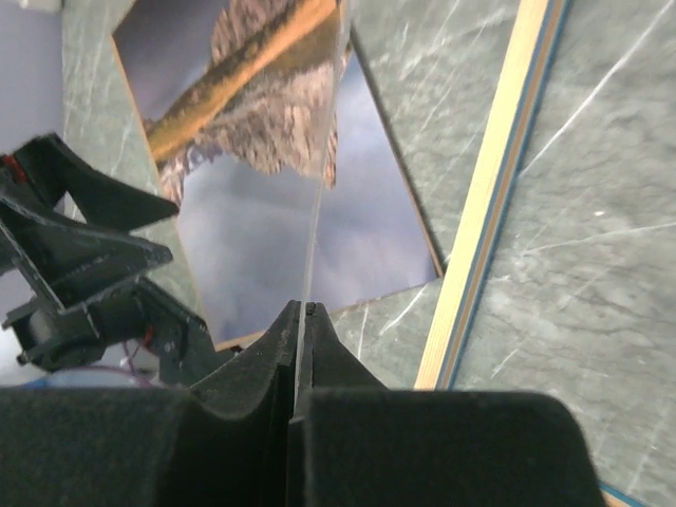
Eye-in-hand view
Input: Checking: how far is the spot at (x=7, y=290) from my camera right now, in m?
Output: About 0.748 m.
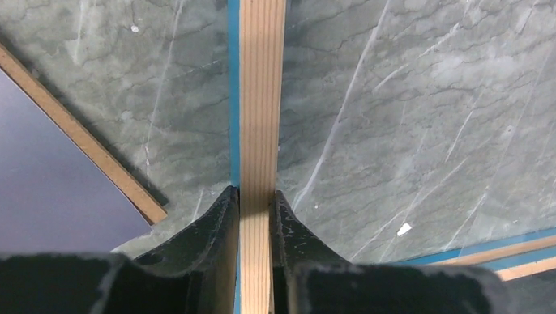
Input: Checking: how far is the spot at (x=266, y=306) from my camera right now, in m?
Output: About 0.175 m.
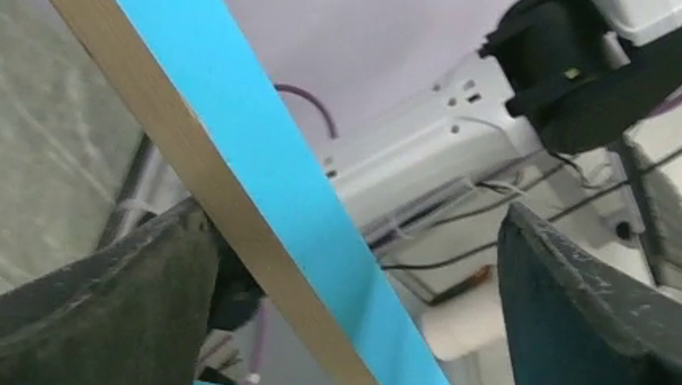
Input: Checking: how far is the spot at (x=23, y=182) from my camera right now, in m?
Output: About 0.545 m.
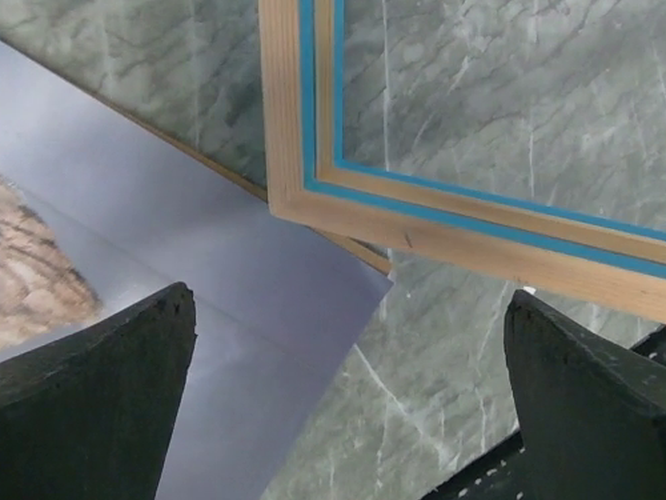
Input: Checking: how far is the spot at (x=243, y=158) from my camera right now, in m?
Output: About 0.220 m.
